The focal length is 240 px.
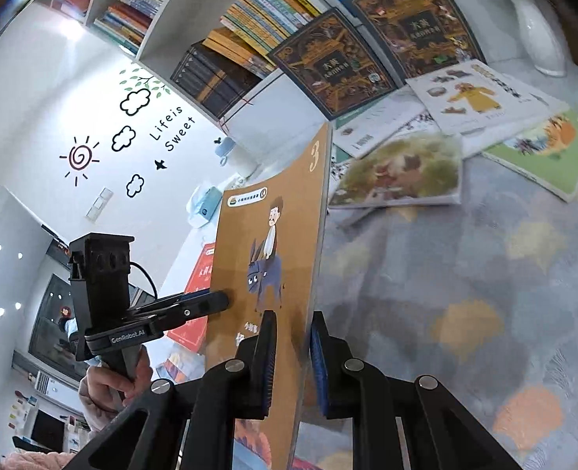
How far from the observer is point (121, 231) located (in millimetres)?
1386

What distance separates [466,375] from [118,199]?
1.87m

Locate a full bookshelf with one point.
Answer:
[246, 29]

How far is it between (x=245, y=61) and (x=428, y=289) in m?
0.68

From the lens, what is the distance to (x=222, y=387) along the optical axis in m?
0.06

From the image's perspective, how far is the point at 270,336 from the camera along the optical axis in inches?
3.70

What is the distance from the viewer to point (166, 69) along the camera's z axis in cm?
56.3

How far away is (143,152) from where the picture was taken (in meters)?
1.54

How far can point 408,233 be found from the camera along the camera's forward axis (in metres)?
0.22

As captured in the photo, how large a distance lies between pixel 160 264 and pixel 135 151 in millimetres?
892

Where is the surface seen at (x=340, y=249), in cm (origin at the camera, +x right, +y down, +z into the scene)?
(5.9, 1.6, 27.3)

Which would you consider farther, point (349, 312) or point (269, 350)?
point (349, 312)

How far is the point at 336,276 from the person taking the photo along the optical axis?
253 mm

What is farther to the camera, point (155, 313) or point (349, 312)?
point (349, 312)

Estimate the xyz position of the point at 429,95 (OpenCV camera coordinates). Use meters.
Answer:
(0.214, -0.221, 0.282)

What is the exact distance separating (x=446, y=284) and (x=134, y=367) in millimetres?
307

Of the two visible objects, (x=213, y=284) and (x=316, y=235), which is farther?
(x=213, y=284)

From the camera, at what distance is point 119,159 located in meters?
1.40
